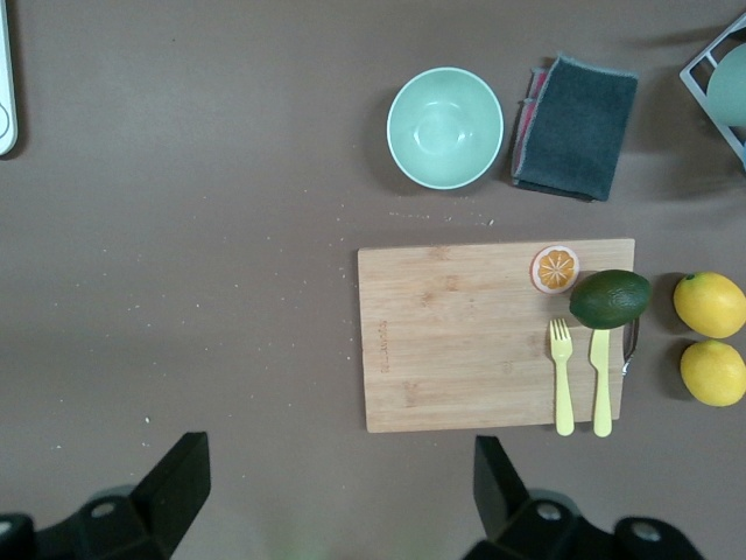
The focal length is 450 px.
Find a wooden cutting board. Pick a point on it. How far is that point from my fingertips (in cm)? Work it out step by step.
Where the fingertips would meet: at (346, 446), depth ≈ 16.4 cm
Wooden cutting board: at (455, 315), depth ≈ 54.6 cm
Forward = object depth - fingertip depth = 54.6 - 16.4 = 38.2 cm
Right of the fingertips ≈ 10.7 cm
Down from the fingertips ≈ -1.9 cm
Straight-line distance = √(forward² + right² + down²) = √(38.2² + 10.7² + (-1.9)²) = 39.7 cm
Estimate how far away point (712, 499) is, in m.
0.622
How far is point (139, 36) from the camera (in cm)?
48.9
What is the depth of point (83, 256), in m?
0.539
